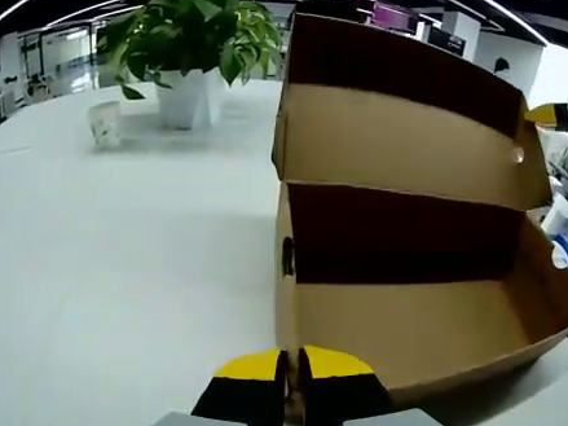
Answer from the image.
Roughly how far is the white table near column 92, row 257 from the point at column 463, row 373 in the actual scene in cm?
Approx. 33.7 centimetres.
Roughly how far is the point at column 228, row 67 from the point at column 240, row 203 in the actual scene in cm?
Approx. 22.3 centimetres.
Roughly how far is the point at column 340, row 347 from the point at column 167, row 113 in the actual scene in cm?
Approx. 52.3 centimetres.
Roughly how far is the point at column 205, row 112 from the point at column 264, row 279 in the actual scene in cm?
Approx. 40.1 centimetres.
What depth does the camera see the white table near column 92, row 257 at in cm?
Approx. 24.4 centimetres.
Which of the point at column 463, row 373 and the point at column 228, row 67 is at the greater distance from the camera?
The point at column 228, row 67.
